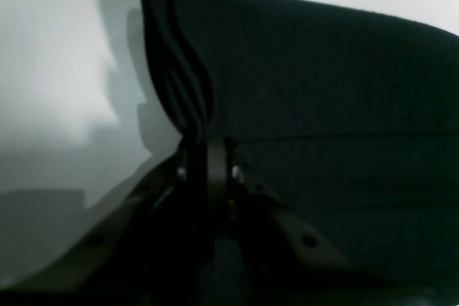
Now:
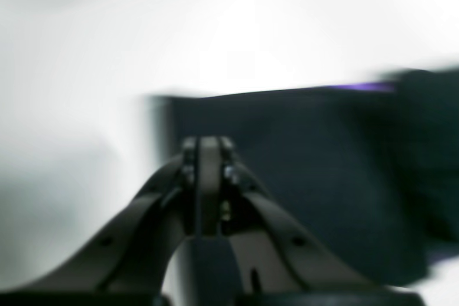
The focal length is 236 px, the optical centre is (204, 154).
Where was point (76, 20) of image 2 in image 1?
out of view
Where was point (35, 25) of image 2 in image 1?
out of view
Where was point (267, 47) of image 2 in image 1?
out of view
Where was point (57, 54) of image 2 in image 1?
out of view
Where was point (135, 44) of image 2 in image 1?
out of view
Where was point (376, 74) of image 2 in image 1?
out of view
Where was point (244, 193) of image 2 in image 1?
on the gripper
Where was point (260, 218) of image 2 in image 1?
on the gripper
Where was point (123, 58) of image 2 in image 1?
out of view
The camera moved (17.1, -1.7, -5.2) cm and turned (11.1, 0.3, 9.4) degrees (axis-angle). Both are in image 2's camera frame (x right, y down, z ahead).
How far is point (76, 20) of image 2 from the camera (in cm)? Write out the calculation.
Same point in image 1: out of view, so can't triangulate
Estimated depth: about 22.1 cm
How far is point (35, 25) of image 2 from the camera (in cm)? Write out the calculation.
Same point in image 1: out of view, so can't triangulate
Estimated depth: about 21.5 cm
